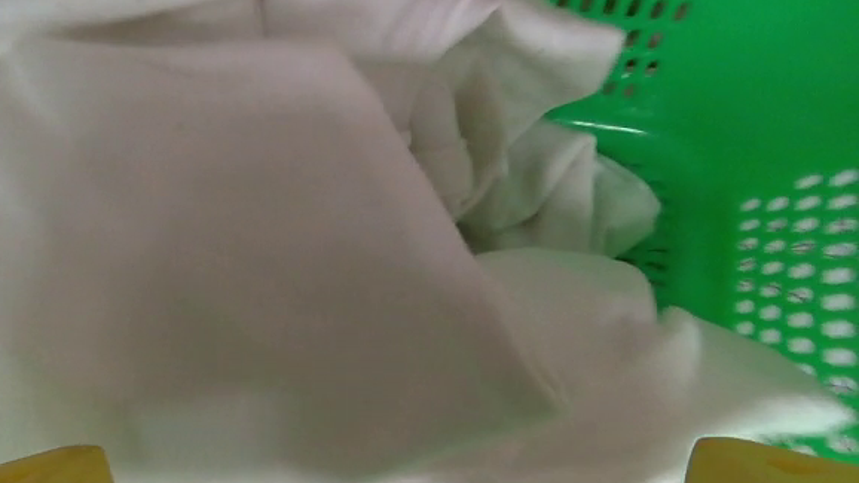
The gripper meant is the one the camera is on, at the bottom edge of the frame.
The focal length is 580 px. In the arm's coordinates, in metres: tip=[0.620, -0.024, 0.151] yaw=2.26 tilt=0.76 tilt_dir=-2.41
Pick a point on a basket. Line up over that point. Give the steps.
Basket: pixel (728, 103)
Where the gripper would land: (405, 461)
Error right in the picture: about 0.106 m
Error up in the picture: about 0.107 m
Picture right, in the arm's axes = (cos(yaw), sin(yaw)) = (cos(2.26), sin(2.26)) = (-0.636, 0.772)
Picture up, in the arm's axes = (-sin(yaw), cos(yaw)) = (-0.772, -0.636)
Move = error right * picture right + error up * picture up = 0.106 * (-0.636, 0.772) + 0.107 * (-0.772, -0.636) = (-0.150, 0.014) m
Goal = tip + move = (0.620, -0.024) + (-0.150, 0.014) = (0.470, -0.010) m
Length of the move = sqrt((-0.150)^2 + 0.014^2) = 0.151 m
Lined up before moving (within 0.02 m)? 0.151 >= 0.02, so no
